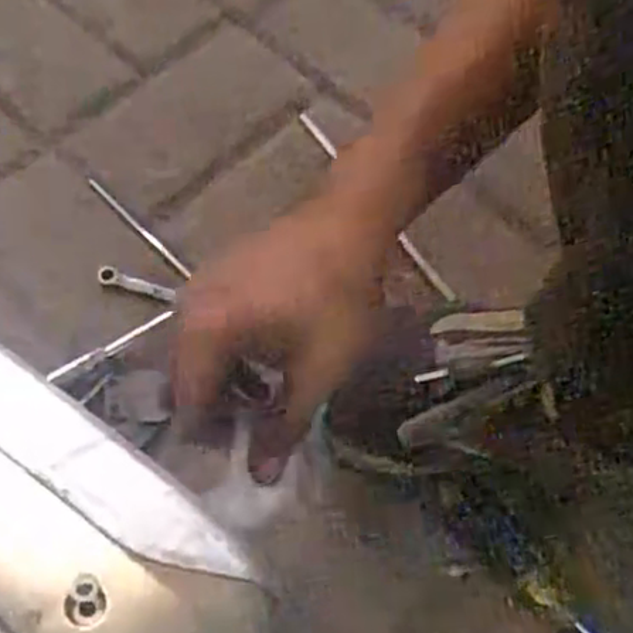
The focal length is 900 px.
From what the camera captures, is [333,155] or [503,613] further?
[333,155]

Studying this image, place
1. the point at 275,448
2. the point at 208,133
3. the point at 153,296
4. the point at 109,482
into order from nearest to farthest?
the point at 275,448
the point at 109,482
the point at 153,296
the point at 208,133

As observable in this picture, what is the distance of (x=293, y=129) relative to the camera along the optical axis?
2.337ft

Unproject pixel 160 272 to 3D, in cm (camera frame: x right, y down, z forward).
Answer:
(-11.4, -3.2, 64.6)

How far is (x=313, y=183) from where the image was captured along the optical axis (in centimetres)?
71.3

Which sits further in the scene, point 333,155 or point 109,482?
point 333,155

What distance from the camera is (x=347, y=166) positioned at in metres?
0.72

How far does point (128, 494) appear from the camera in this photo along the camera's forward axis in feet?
1.67

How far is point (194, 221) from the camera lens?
688 mm

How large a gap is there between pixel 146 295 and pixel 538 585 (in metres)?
0.32

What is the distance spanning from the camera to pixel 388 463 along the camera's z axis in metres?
0.56

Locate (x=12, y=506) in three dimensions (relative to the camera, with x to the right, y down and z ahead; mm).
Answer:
(-168, 105, 481)

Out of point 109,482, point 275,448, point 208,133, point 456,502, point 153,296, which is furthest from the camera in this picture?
point 208,133

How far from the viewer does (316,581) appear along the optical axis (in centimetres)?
54.8

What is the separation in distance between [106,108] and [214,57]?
96 millimetres

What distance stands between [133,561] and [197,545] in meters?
0.04

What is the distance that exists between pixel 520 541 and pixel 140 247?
1.058 ft

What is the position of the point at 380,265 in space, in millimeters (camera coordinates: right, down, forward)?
(30, -26, 450)

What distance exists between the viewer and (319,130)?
2.330 ft

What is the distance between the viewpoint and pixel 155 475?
528mm

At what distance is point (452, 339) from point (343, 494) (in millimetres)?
117

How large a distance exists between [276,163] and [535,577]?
0.35 metres

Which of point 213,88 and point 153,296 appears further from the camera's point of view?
point 213,88
